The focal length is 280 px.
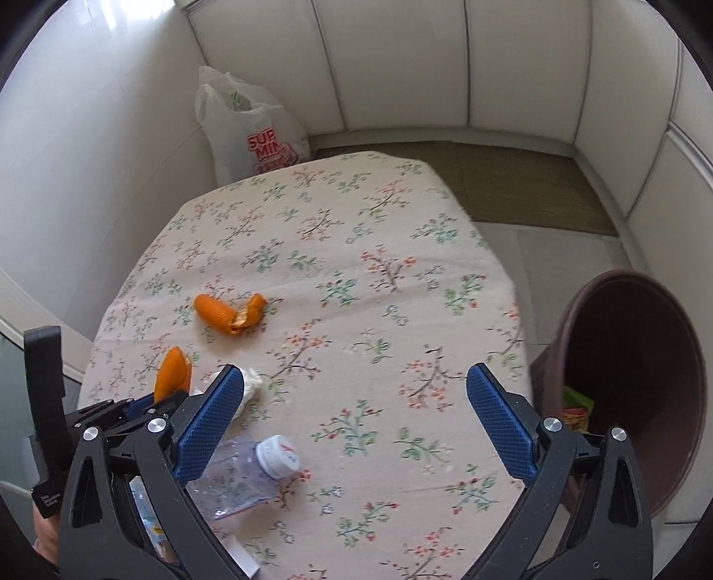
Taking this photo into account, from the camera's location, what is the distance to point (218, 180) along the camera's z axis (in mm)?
746

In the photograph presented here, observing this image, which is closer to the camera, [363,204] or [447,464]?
[447,464]

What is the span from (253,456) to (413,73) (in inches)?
35.35

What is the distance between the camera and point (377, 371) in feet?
0.725

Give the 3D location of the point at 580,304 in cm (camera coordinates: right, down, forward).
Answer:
(19.4, 1.2, 17.9)

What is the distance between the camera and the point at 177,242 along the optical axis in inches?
15.10

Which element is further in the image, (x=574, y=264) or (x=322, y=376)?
(x=574, y=264)

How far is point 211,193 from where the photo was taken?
1.443 ft

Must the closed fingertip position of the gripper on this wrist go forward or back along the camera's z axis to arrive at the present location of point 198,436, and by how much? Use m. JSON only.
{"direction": "back", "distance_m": 0.062}

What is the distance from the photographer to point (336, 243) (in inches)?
11.98

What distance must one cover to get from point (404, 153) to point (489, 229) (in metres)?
0.408

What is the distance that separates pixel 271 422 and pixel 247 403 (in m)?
0.032

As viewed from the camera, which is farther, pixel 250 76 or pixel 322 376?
pixel 250 76

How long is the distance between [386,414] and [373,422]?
1.2 centimetres

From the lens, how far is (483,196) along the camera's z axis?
660 millimetres

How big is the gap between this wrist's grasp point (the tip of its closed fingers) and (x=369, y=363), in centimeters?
10.0

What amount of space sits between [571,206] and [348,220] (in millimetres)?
705

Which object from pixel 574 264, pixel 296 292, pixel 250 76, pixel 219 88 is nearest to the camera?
pixel 296 292

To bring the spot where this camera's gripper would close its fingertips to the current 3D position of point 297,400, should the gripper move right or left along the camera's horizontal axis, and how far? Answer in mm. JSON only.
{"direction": "left", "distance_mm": 52}

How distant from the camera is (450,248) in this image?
10.69 inches

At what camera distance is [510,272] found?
1.745 feet

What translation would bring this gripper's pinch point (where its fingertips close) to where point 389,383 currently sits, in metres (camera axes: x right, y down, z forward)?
(0.026, 0.038, 0.085)

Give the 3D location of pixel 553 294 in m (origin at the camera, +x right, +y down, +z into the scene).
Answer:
(0.425, 0.007, 0.484)

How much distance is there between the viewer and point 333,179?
37.3cm

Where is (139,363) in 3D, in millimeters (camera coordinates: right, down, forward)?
(-286, 95, 270)

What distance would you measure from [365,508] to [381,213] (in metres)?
0.302

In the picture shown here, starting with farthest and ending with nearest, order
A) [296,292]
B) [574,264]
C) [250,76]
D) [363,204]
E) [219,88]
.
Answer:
[250,76] > [219,88] > [574,264] > [363,204] > [296,292]
